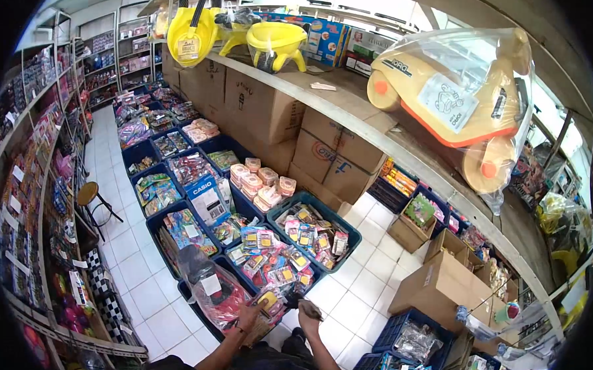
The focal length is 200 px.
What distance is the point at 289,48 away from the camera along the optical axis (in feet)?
1.806

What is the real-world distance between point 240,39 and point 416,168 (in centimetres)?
89.2

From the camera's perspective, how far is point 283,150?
6.237ft

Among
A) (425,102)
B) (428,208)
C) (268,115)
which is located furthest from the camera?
(428,208)

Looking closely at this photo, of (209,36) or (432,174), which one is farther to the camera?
(209,36)

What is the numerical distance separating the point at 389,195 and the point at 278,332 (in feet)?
7.037

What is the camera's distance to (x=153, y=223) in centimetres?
147.3

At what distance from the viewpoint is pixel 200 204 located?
1.556m

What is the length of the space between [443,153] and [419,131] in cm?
11.0

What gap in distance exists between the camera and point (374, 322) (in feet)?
4.657

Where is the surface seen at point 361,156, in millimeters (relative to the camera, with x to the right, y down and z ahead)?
(477, -208, 1430)

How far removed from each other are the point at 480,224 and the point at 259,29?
0.776 m

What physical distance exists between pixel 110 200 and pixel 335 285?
2905 mm

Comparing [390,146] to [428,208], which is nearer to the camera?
[390,146]

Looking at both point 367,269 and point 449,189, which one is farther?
point 367,269

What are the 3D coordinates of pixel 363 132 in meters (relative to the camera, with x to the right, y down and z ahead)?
(0.149, -0.117, 0.421)

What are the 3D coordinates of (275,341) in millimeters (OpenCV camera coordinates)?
(-163, 1232, 1245)

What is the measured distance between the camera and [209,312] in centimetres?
77.8

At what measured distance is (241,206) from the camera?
186.1cm

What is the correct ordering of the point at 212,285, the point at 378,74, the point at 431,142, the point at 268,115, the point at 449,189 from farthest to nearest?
the point at 268,115 > the point at 212,285 > the point at 378,74 > the point at 431,142 > the point at 449,189

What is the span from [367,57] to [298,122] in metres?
0.954

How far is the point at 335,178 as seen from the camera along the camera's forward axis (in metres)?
1.640

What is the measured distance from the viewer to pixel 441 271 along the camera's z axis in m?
1.120
